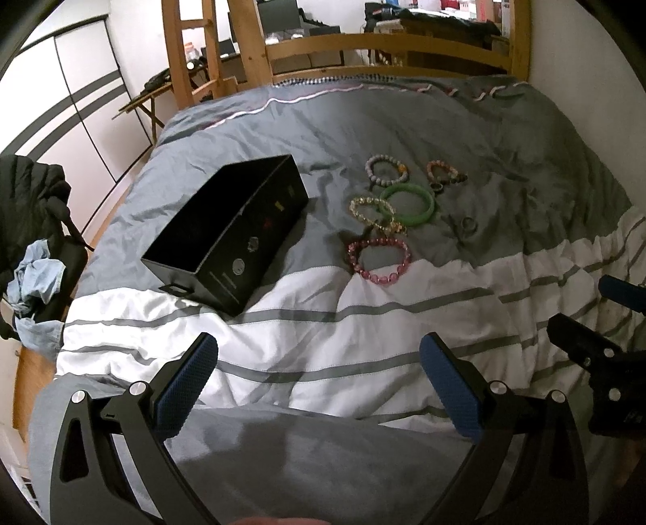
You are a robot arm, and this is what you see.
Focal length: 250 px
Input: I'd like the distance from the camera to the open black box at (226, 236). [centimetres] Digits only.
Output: 19.7
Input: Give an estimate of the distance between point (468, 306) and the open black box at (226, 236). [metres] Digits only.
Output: 0.225
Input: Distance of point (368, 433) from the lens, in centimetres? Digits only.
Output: 13.0
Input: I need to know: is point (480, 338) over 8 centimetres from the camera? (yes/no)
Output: yes
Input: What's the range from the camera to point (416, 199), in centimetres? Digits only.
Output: 30.8
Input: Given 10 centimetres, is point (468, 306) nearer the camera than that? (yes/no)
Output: no
